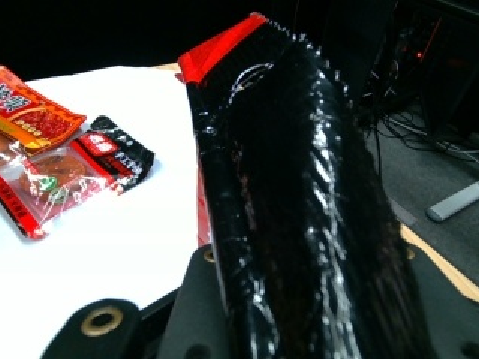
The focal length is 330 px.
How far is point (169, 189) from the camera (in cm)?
37.6
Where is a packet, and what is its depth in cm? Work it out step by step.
Location: (42, 184)
Opposite edges: (6, 210), (134, 138)
Span in the image = sqrt((134 - 6)**2 + (210 - 138)**2) = 147 px
Actual span ~ 15.4 cm
Distance from the camera = focal length * actual span / span in the image = 330 * 15.4 / 147 = 34.6 cm
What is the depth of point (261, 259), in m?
0.063
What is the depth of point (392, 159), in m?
1.609
